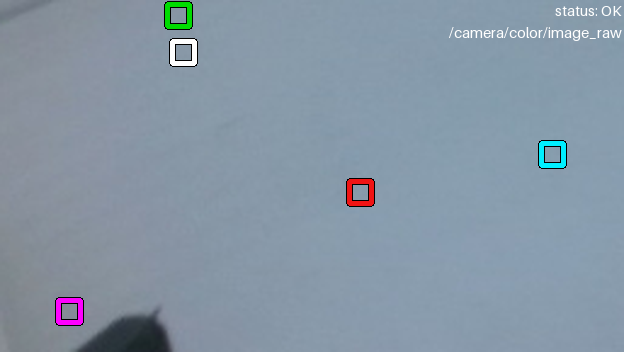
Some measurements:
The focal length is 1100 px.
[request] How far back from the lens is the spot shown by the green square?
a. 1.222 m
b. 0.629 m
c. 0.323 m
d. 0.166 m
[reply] b.
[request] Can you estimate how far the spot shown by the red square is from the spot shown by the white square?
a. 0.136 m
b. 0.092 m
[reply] a.
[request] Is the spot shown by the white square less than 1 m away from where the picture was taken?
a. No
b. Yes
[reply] b.
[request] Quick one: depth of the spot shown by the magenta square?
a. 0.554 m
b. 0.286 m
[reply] a.
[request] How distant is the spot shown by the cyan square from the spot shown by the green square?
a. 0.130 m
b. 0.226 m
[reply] b.
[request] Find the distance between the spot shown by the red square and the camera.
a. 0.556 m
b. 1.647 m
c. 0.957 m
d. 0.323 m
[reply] a.
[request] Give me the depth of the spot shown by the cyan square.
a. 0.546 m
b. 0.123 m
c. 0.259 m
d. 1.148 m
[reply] a.
